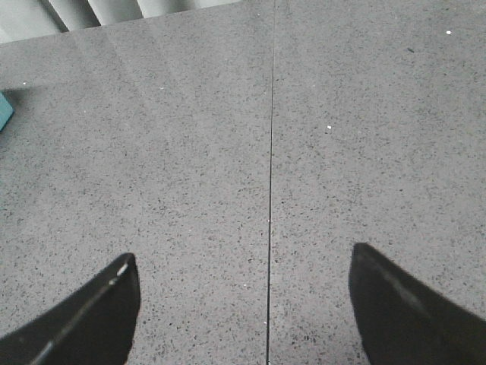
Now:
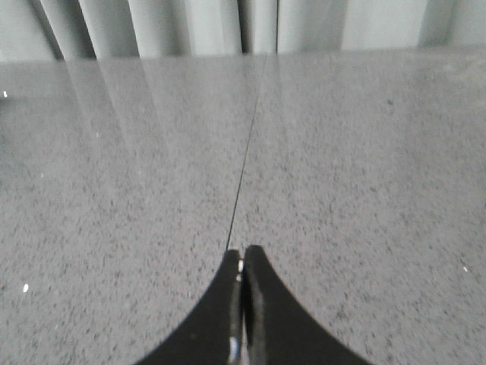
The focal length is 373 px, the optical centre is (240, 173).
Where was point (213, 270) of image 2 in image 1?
[261, 260]
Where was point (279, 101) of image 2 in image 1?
[296, 61]
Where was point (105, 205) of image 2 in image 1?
[154, 203]
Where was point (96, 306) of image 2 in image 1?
[171, 302]
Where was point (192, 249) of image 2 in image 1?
[239, 241]
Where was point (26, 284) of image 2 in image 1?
hidden
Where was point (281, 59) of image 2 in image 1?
[291, 1]
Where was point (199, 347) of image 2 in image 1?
on the gripper
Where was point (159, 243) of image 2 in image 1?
[210, 238]
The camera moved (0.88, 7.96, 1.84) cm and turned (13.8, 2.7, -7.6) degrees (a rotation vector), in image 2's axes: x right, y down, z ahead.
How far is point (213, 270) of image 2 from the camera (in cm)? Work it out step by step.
In image 1: (261, 260)
Lens distortion: small
With the camera's turn undone = (261, 260) rotated by (-13.8, -2.7, 7.6) degrees = (225, 363)
Shift in y = 363 - 270 = 93 px
Pixels from centre = 363 - 173 = 190 px
Depth = (focal length · move down - pixels from centre · move ahead) / shift = (373 · 7.96 - 190 · 1.84) / 93 = (2969.08 - 349.6) / 93 = 2619.48 / 93 = 28.2 cm
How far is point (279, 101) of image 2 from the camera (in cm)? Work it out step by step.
In image 1: (296, 61)
Lens distortion: small
With the camera's turn undone = (296, 61) rotated by (-13.8, -2.7, 7.6) degrees = (284, 161)
Shift in y = 161 - 101 = 60 px
Pixels from centre = 161 - 173 = -12 px
Depth = (focal length · move down - pixels from centre · move ahead) / shift = (373 · 7.96 - (-12) · 1.84) / 60 = (2969.08 - (-22.08)) / 60 = 2991.16 / 60 = 49.9 cm
